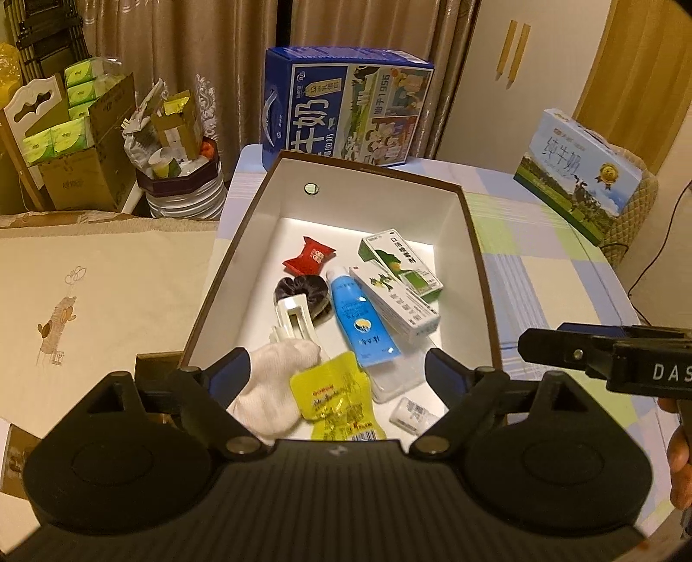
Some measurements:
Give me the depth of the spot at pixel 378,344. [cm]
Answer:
about 32.2 cm
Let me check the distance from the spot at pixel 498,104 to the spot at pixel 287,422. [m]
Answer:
about 1.164 m
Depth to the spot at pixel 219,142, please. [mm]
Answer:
about 1449 mm
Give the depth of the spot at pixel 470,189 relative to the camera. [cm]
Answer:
about 61.1 cm
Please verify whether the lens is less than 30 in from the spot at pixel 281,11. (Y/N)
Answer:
N
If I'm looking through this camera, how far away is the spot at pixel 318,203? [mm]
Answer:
about 443 mm
